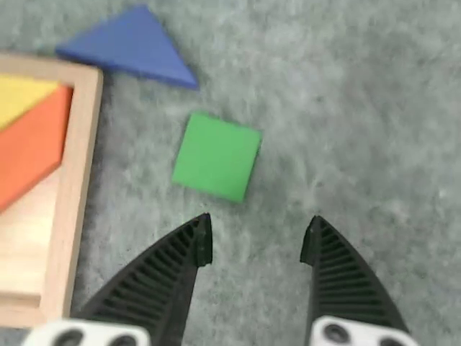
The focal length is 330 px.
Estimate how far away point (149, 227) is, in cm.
16.6
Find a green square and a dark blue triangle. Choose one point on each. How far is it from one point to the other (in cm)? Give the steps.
Green square: pixel (217, 156), depth ≈ 16.1 cm
Dark blue triangle: pixel (130, 45), depth ≈ 15.9 cm
Gap in the image plane ≈ 6.8 cm
Depth gap = 16.1 − 15.9 = 0.2 cm
Total distance = √(gap in the image plane² + depth gap²) = √(6.8² + 0.2²) = 6.8 cm
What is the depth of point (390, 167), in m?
0.177
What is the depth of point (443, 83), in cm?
18.3
